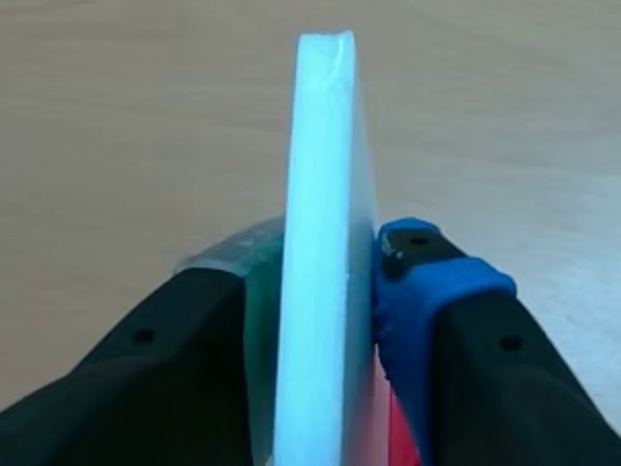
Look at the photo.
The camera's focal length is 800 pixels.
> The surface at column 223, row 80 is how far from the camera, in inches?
10 inches
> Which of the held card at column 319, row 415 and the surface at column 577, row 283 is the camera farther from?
The surface at column 577, row 283
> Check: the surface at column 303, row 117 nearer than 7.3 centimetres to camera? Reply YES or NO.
NO
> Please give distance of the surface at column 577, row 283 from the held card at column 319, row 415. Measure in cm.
14 centimetres
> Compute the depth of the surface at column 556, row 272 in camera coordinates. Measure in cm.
21 centimetres
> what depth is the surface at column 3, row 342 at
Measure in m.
0.22 metres
